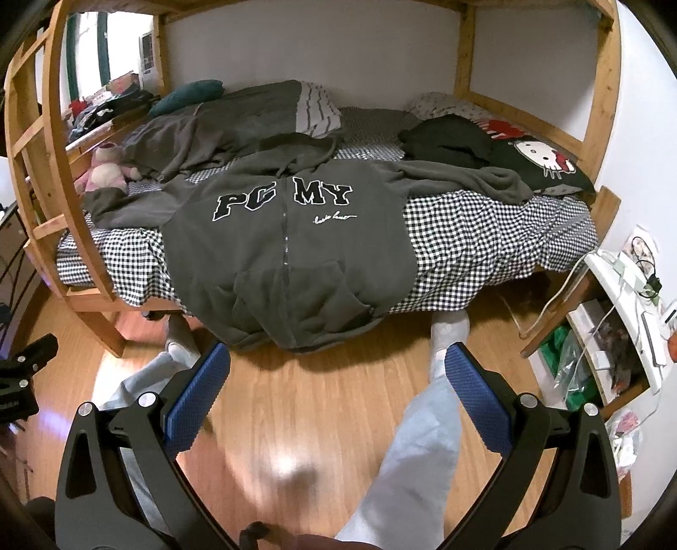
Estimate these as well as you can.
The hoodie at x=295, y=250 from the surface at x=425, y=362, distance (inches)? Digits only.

24.8

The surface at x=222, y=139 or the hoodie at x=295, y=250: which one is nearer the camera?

hoodie at x=295, y=250

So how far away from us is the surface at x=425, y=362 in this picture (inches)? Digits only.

34.7

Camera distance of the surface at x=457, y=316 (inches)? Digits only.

30.6

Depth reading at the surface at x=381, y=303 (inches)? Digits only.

23.1

